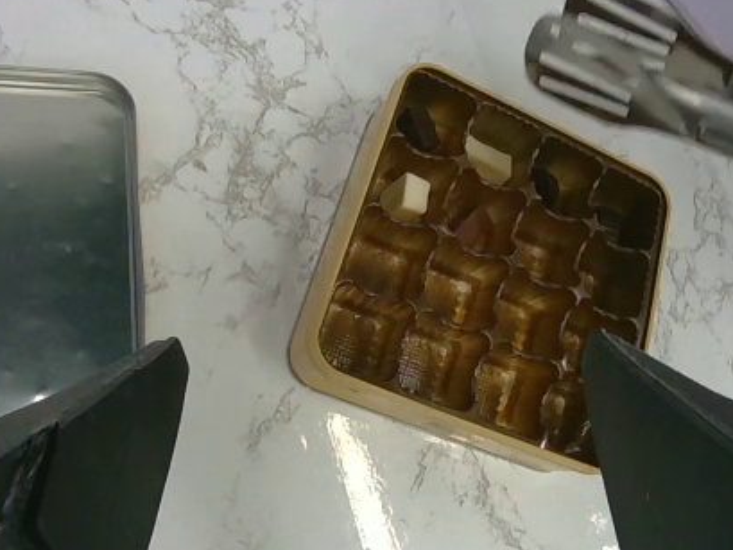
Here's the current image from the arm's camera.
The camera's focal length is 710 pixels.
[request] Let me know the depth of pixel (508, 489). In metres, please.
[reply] 0.40 metres
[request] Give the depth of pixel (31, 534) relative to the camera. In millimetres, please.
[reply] 88 millimetres
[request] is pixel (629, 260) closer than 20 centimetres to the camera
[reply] No
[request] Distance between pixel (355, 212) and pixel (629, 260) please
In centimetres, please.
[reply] 17 centimetres
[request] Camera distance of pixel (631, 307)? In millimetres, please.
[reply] 395 millimetres
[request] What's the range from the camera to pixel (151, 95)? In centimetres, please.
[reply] 39 centimetres
